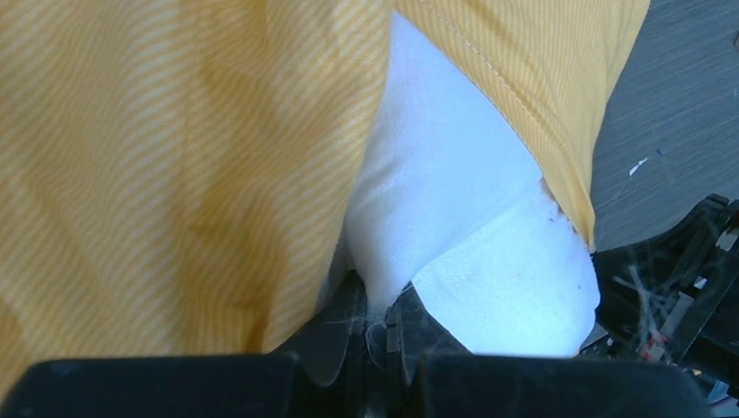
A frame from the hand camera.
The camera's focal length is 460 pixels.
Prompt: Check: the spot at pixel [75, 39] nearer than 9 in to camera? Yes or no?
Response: yes

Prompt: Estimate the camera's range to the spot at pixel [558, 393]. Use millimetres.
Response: 31 mm

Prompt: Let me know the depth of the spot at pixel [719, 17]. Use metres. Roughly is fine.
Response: 0.43 m

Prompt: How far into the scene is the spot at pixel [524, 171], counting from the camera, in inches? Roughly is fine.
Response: 6 in

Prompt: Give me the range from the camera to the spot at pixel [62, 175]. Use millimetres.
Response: 124 mm

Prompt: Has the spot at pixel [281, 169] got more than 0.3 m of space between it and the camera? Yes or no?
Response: no

